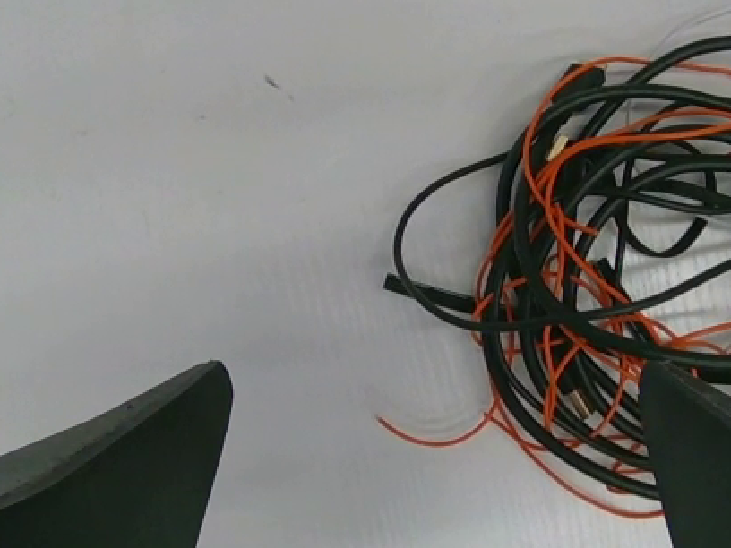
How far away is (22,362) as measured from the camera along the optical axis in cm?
31.4

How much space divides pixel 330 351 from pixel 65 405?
11.7cm

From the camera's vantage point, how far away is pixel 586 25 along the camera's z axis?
284mm

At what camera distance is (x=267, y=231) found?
0.30 meters

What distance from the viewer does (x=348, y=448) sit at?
0.958ft

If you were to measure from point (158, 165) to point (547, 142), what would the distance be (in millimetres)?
163

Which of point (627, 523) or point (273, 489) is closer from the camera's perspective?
point (627, 523)

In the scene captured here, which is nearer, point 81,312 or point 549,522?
point 549,522

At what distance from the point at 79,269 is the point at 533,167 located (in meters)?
0.20

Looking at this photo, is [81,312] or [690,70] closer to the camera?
[690,70]

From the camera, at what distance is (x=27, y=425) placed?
31.3 cm

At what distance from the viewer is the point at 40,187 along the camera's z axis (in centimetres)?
31.7

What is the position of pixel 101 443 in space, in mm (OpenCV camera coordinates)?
(-37, 24, 102)

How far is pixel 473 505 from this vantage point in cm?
28.3

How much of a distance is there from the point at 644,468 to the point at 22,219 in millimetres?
278

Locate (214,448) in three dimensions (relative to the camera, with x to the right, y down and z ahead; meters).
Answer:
(-0.030, 0.035, 0.144)

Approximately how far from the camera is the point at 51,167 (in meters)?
0.32

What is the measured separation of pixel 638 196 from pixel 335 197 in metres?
0.12

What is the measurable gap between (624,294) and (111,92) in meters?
0.23

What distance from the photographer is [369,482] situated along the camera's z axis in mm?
290

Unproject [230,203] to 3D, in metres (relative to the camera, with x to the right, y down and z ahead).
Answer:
(-0.056, -0.029, 0.304)
